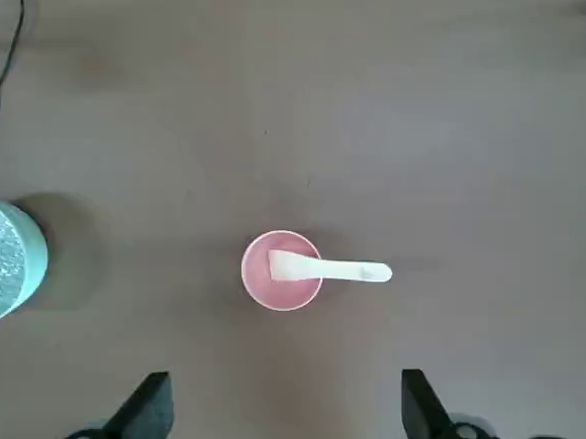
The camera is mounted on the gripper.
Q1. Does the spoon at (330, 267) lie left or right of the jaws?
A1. right

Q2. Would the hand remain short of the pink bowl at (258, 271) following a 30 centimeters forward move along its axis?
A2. yes

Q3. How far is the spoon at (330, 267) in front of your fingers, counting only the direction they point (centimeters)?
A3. 39.1

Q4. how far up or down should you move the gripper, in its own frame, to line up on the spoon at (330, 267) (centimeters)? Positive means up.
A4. -3.4

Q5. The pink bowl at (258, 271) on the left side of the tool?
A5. yes

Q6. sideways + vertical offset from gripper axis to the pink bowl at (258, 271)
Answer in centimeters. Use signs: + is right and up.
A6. [-7.5, -5.0]

